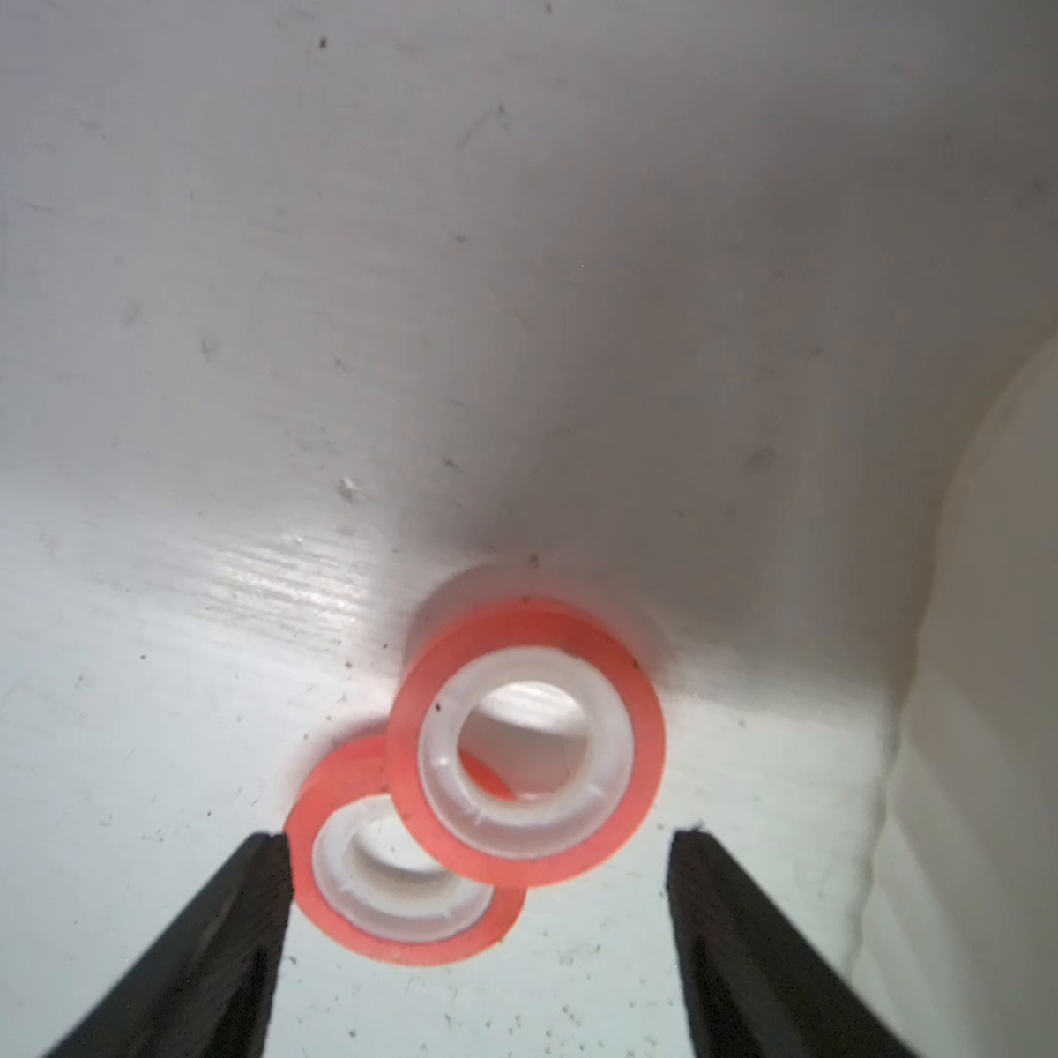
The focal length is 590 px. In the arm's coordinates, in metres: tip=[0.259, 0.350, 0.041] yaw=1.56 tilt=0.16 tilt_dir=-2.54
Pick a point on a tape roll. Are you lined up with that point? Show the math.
Tape roll: at (404, 916)
Spot straight below the gripper: (485, 737)
Error right in the picture ≈ -0.018 m
Error up in the picture ≈ -0.049 m
Picture right, in the arm's axes = (cos(yaw), sin(yaw)) = (cos(1.56), sin(1.56)) = (0.011, 1.000)
Picture up, in the arm's axes = (-sin(yaw), cos(yaw)) = (-1.000, 0.011)
Move = error right * picture right + error up * picture up = -0.018 * (0.011, 1.000) + (-0.049) * (-1.000, 0.011) = (0.049, -0.019) m
New position = tip + move = (0.259, 0.350) + (0.049, -0.019) = (0.308, 0.331) m
Length of the move = sqrt(0.049^2 + (-0.019)^2) = 0.053 m
Lined up (within 0.02 m)? 0.053 >= 0.02, so no
